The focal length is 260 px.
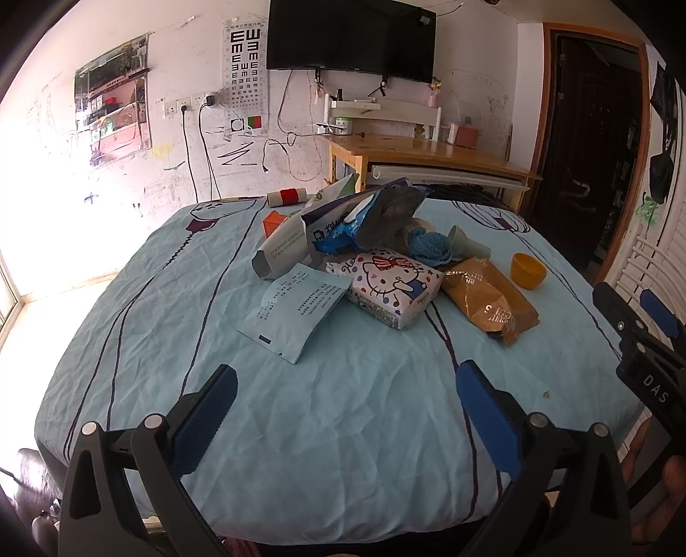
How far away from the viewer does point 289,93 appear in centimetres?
111.8

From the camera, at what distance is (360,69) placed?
107.2 cm

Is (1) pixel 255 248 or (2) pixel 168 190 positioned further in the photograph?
(2) pixel 168 190

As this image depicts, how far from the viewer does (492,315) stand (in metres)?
0.170

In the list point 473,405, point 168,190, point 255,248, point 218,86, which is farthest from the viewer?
point 168,190

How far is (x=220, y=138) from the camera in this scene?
116.6 cm

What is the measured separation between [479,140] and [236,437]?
2.140 meters

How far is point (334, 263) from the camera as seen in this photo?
201 mm

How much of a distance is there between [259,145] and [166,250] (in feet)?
4.254

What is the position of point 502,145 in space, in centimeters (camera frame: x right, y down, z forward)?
(127.3, -118.1, 160.0)

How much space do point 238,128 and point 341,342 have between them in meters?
1.491

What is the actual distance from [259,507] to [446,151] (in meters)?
1.397

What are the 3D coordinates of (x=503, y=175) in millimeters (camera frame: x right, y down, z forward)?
(816, -598, 1070)

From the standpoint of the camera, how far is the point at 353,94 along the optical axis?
1203 millimetres

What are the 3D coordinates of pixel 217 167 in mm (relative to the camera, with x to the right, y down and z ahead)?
(-726, -713, 1261)

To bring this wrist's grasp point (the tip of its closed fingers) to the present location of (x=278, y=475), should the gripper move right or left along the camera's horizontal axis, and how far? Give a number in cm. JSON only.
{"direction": "left", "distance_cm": 3.0}

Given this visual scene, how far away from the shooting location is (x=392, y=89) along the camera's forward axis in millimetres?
1222

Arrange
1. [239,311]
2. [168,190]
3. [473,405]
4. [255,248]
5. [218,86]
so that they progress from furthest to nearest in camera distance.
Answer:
[168,190] → [218,86] → [255,248] → [239,311] → [473,405]

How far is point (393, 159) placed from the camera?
2.919 ft

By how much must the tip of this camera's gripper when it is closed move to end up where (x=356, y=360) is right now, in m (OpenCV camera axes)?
(0.007, 0.007, 0.023)

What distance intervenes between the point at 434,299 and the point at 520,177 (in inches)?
55.80

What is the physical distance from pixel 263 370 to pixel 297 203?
268 mm

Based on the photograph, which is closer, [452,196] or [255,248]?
[255,248]

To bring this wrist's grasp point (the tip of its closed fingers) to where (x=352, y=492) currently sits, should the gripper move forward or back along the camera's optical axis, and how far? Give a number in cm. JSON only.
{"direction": "back", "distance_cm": 3.8}

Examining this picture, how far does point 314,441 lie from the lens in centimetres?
11.2

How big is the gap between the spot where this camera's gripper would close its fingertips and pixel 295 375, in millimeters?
33

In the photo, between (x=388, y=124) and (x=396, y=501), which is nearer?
(x=396, y=501)
